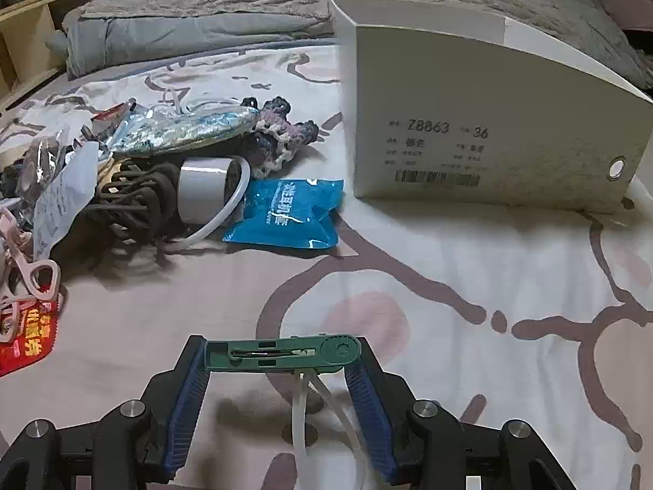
### To put the green clip near 325,352 where the white rectangular cardboard box near 466,105 is, should it go right or left in the photo?
right

### Does sliding the white rectangular cardboard box near 466,105 across to the green clip near 325,352 bring it closer to the camera or take it farther from the camera?
closer

### For the green clip near 325,352 to reach the white rectangular cardboard box near 466,105, which vertical direction in the image does it need to move?
up

